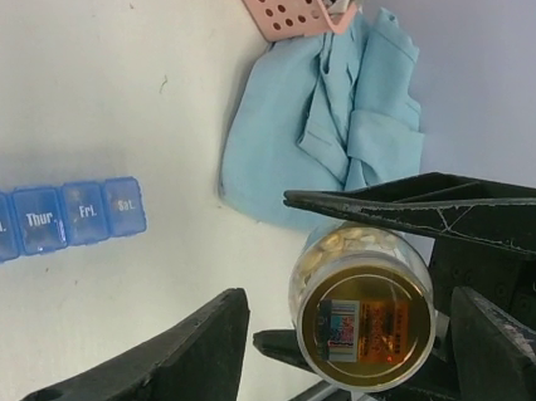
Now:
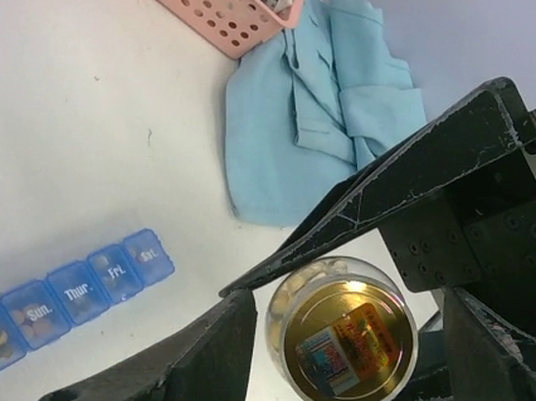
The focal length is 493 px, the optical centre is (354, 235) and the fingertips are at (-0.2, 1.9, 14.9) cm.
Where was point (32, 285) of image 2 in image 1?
out of view
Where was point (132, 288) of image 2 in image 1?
[96, 234]
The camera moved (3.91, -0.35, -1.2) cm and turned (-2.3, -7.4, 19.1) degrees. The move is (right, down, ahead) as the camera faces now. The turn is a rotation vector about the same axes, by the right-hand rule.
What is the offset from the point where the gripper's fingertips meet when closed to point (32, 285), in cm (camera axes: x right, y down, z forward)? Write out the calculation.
In image 1: out of view, so can't triangulate
Estimated depth ≈ 29.8 cm
Right of the camera ≈ -19.8 cm
Down from the camera ≈ 3.1 cm
From the fingertips = (right, down, depth) − fingertips = (-19.8, 3.1, 29.8) − (-0.2, 1.9, 14.9) = (-19.6, 1.2, 14.9) cm
Between the fingers? no
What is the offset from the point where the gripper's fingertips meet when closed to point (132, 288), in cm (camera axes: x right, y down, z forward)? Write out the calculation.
In image 1: (96, 234)
Lens distortion: small
Without the rotation = (96, 234) rotated by (2.3, 7.4, -19.1) degrees = (181, 285)
Parallax in x = 181 − 132 = 49 px
Pixels from centre = 181 − 354 = -173 px
Depth = (focal length × move right − pixels from centre × move ahead) / parallax = (493 × 3.91 − (-173) × (-1.2)) / 49 = (1927.63 − 207.6) / 49 = 1720.03 / 49 = 35.1 cm
Right of the camera ≈ -16.0 cm
Down from the camera ≈ 3.8 cm
From the fingertips = (right, down, depth) − fingertips = (-16.0, 3.8, 35.1) − (-0.2, 1.9, 14.9) = (-15.8, 1.9, 20.2) cm
Between the fingers? no
